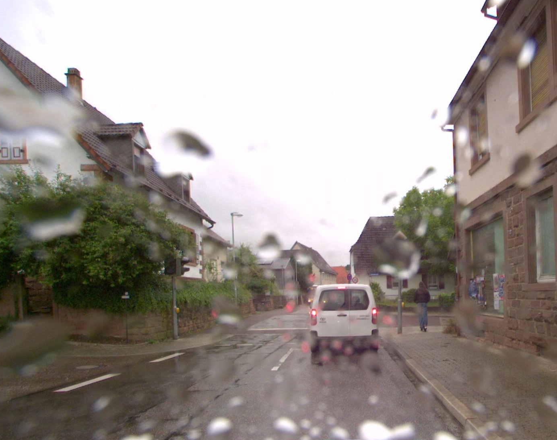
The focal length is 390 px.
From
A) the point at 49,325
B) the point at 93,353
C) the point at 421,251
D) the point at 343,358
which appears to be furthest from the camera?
the point at 421,251

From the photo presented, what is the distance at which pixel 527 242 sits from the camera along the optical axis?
22.6ft

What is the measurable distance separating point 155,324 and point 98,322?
66.2 inches

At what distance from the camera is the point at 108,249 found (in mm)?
12286

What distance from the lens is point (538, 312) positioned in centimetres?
613

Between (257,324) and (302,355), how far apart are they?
1077cm

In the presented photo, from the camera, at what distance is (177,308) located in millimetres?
14878

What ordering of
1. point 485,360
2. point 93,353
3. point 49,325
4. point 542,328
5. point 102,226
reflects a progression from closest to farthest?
1. point 542,328
2. point 485,360
3. point 93,353
4. point 102,226
5. point 49,325

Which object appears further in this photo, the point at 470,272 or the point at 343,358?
the point at 470,272

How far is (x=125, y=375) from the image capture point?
44.1ft

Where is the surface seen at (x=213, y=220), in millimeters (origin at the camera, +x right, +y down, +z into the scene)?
(-3811, 200, 25901)

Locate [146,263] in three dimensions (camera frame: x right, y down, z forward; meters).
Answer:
(-4.07, 1.45, 13.43)

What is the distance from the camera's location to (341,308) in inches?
374

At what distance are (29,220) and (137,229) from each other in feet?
8.42

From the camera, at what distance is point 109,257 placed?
11.9m

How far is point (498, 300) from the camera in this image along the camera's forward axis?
8489 mm

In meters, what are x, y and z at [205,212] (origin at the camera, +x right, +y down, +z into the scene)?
(-4.35, -0.30, 26.36)

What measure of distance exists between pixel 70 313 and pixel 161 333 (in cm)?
281

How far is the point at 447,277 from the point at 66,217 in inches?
1288

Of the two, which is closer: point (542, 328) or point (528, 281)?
point (542, 328)

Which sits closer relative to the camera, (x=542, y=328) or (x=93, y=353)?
(x=542, y=328)

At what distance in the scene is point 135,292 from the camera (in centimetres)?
1379

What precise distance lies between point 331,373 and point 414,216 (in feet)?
80.7
